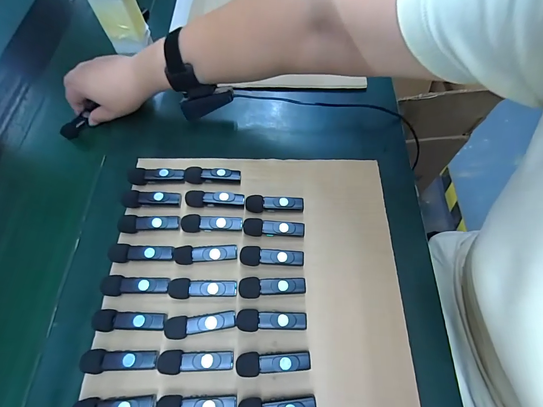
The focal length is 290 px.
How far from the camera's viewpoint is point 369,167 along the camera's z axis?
36.1cm

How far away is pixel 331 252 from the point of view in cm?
31.5

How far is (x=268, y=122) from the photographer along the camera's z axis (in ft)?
1.40

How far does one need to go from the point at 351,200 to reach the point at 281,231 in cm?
9.6

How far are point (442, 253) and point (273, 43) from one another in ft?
1.11

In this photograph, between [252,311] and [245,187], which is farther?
[245,187]

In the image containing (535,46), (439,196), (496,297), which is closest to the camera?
(535,46)

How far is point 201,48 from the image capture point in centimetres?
32.4

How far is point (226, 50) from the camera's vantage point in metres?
0.32

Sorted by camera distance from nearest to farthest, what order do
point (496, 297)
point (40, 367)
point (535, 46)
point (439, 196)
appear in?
point (535, 46) < point (496, 297) < point (40, 367) < point (439, 196)

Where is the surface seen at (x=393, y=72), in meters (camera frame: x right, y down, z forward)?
(0.111, -0.119, 0.267)

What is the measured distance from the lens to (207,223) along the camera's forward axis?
31.6 cm

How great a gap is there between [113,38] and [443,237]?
0.53 meters

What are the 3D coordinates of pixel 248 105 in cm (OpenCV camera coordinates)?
(-3.4, -14.6, 43.6)

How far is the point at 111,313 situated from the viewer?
0.899 ft

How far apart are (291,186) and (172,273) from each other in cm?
16.4

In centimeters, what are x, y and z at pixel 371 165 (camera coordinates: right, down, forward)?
(12.3, -4.7, 36.2)

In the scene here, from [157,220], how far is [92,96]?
19.0 cm

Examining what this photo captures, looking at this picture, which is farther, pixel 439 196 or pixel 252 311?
pixel 439 196

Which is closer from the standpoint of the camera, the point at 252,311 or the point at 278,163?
the point at 252,311

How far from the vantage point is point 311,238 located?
12.64 inches

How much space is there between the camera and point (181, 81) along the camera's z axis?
1.129ft

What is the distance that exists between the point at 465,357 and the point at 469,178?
1.06m
